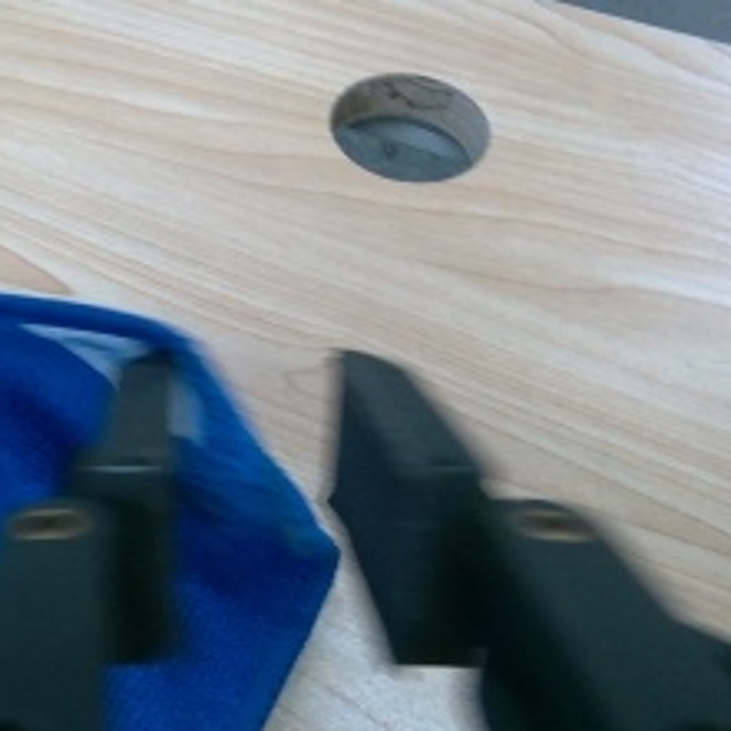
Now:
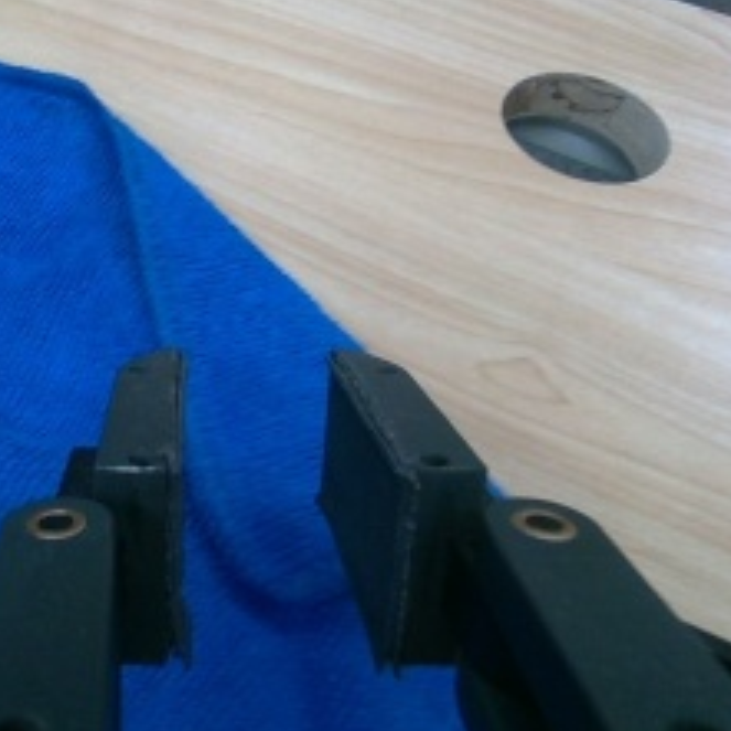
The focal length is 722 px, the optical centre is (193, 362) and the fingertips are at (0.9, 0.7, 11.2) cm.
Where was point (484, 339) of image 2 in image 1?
[293, 348]
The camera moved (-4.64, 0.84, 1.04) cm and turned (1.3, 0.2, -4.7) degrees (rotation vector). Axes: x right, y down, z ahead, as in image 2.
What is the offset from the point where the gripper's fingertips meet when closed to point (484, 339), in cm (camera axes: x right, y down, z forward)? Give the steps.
Match in image 1: (293, 348)
Lens distortion: small
Without the rotation = (293, 348) rotated by (-1.3, -0.2, 4.7) degrees = (291, 373)
Disparity in x = 291 − 484 = -193 px
Pixels from centre = 291 − 193 = 98 px
Depth = (focal length × move right − pixels from centre × move ahead) / disparity = (722 × (-4.64) − 98 × 1.04) / (-193) = (-3350.08 − 101.92) / (-193) = -3452 / (-193) = 17.9 cm
Right of the camera = (x − centre x) × depth / focal length = (484 − 193) × 17.9 / 722 = 7.2 cm
Down from the camera = (y − centre y) × depth / focal length = (339 − 362) × 17.9 / 722 = -0.6 cm
Offset = (right, down, depth) − fingertips = (7.2, -0.6, 17.9) − (0.9, 0.7, 11.2) = (6.3, -1.3, 6.7) cm
Would closing now pinch that exact spot? no
